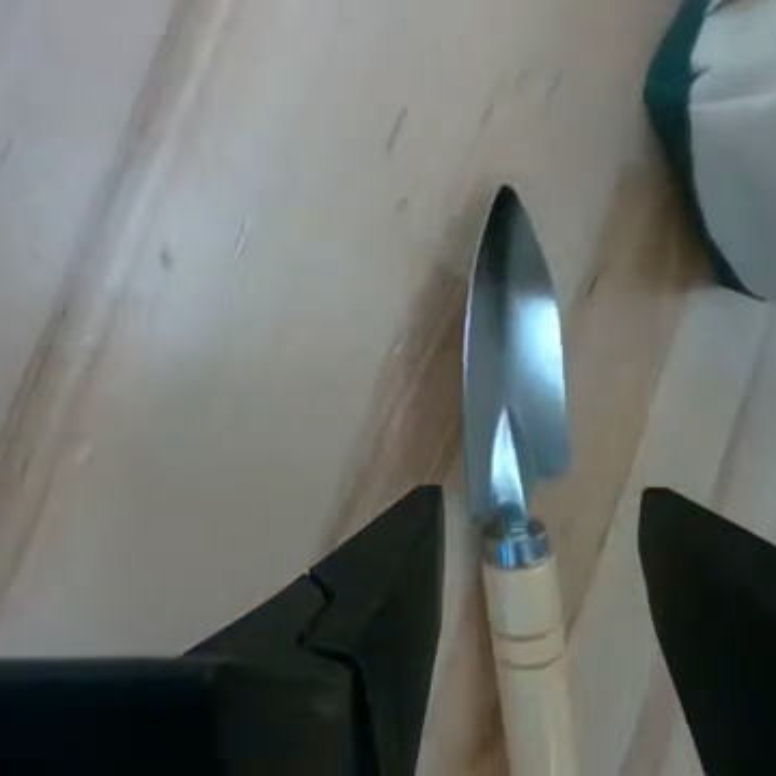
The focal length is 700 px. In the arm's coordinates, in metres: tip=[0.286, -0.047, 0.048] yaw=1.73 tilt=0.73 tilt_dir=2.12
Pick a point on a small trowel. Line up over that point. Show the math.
Small trowel: pixel (514, 466)
Going straight down, the gripper lands at: (394, 472)
Error right in the image ≈ 0.027 m
Error up in the image ≈ -0.001 m
Image right, in the arm's axes = (cos(yaw), sin(yaw)) = (cos(1.73), sin(1.73)) = (-0.159, 0.987)
Image up, in the arm's axes = (-sin(yaw), cos(yaw)) = (-0.987, -0.159)
Move = error right × image right + error up × image up = 0.027 × (-0.159, 0.987) + (-0.001) × (-0.987, -0.159) = (-0.003, 0.027) m
Target = tip + move = (0.286, -0.047) + (-0.003, 0.027) = (0.283, -0.020) m
Length of the move = √((-0.003)² + 0.027²) = 0.027 m
Already lined up (within 0.02 m)? 0.027 ≥ 0.02, so no
